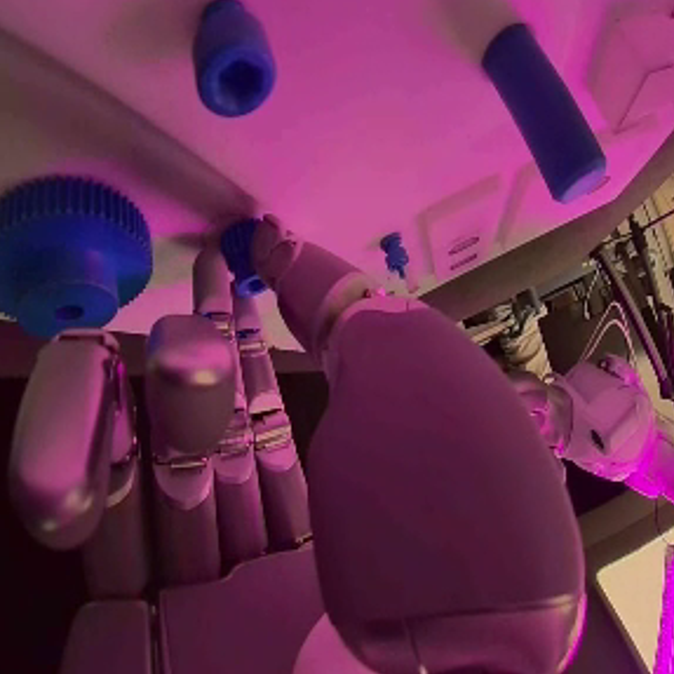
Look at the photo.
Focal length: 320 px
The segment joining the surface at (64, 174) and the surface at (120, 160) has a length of 1.7 centimeters.
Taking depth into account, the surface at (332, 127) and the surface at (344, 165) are 1.9 centimeters apart.
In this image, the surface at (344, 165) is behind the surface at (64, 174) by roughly 4.3 centimeters.
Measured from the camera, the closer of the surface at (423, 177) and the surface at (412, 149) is the surface at (412, 149).
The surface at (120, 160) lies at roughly 7.2 centimeters from the camera.
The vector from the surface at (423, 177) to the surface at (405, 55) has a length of 6.9 centimeters.
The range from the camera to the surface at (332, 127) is 8.8 centimeters.
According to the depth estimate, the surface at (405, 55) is 6.9 centimeters from the camera.
